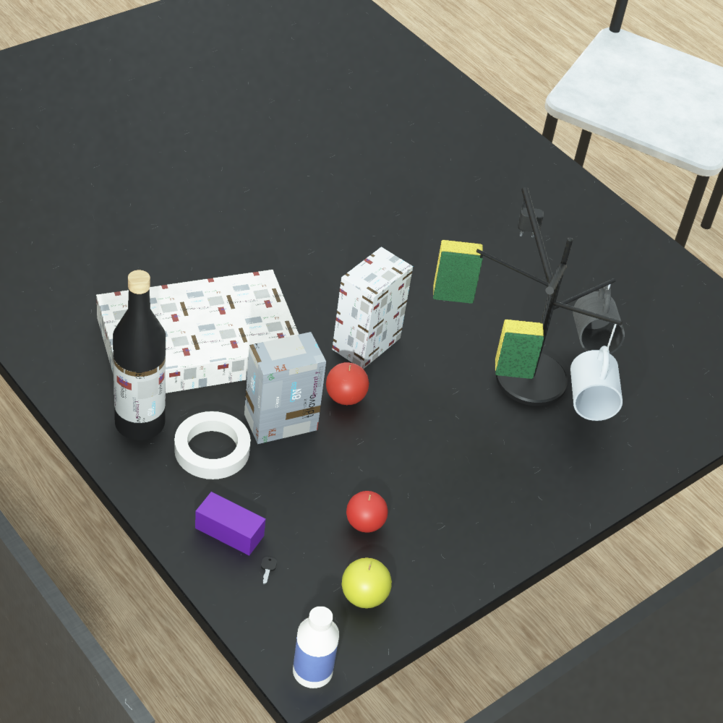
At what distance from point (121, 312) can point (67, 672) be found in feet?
2.37

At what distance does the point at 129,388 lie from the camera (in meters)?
2.11

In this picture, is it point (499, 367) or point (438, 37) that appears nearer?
point (499, 367)

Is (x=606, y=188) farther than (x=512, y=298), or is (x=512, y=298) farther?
(x=606, y=188)

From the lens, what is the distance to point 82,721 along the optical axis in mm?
1771

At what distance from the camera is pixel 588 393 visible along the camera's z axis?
2.31 metres

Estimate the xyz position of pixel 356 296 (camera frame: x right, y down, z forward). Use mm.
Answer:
(-8, -100, 2251)

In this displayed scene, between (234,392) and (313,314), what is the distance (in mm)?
224

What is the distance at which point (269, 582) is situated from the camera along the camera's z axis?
2037 mm

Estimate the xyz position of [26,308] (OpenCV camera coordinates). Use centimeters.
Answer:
(-54.4, -8.6, 235.6)

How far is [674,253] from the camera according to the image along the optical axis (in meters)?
2.62

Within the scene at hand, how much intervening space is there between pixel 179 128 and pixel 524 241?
68.3 cm

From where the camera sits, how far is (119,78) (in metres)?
2.81

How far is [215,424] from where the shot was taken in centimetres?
220.7

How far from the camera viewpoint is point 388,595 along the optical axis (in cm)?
200.9

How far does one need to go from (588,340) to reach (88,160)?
962mm

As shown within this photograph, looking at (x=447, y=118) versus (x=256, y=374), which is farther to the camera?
(x=447, y=118)
